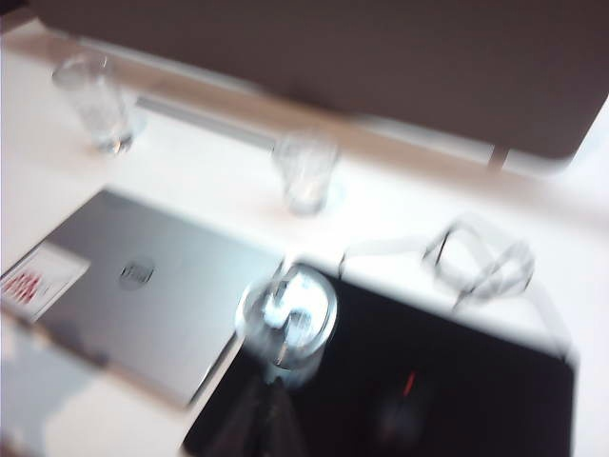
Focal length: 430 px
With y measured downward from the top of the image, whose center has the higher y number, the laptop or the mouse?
the mouse
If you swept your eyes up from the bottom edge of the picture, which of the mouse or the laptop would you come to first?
the mouse
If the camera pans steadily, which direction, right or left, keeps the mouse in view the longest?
right
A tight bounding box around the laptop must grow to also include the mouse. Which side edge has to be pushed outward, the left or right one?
right
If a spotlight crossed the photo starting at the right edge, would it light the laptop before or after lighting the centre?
after
